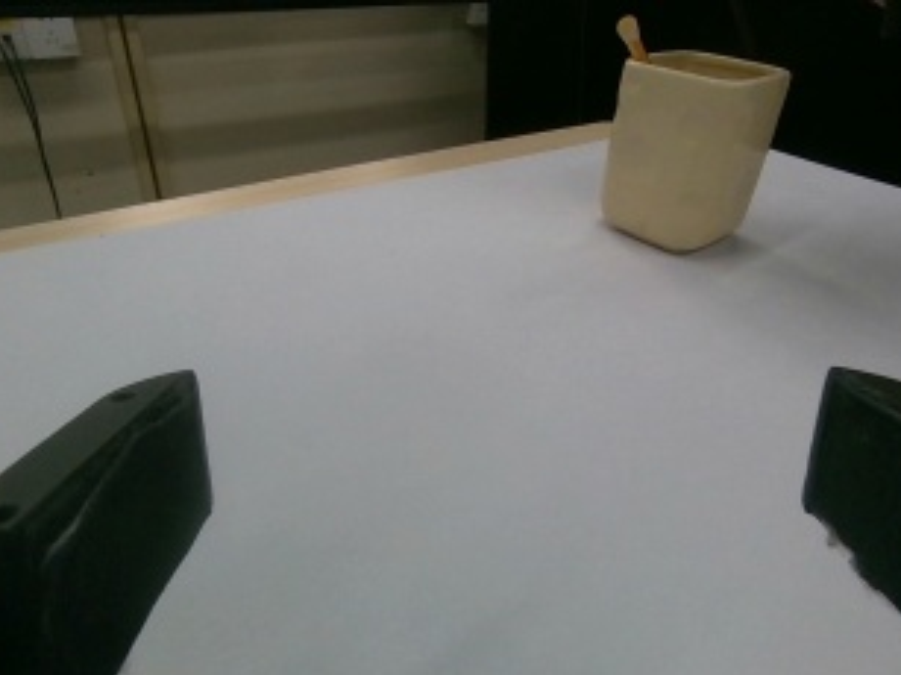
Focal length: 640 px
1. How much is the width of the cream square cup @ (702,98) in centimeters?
Probably around 9.2cm.
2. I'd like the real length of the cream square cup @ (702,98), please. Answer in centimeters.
Around 13.6cm, longest side.
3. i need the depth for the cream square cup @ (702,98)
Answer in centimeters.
Its depth is about 36.6cm.
